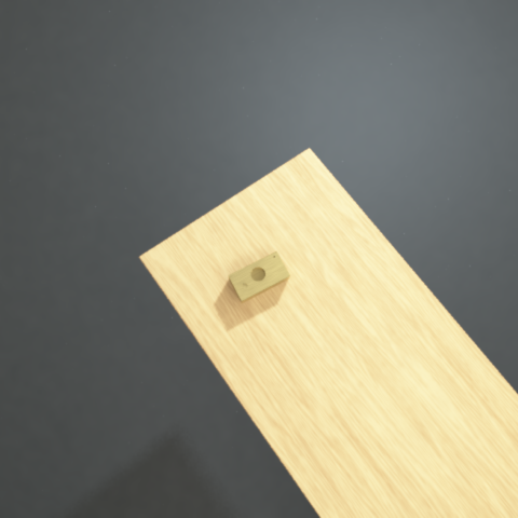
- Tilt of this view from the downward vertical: 16°
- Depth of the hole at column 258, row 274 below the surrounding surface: 0.02 m
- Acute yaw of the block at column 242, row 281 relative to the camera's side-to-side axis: 28°
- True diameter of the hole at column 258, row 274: 0.04 m
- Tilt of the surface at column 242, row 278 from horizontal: 1°
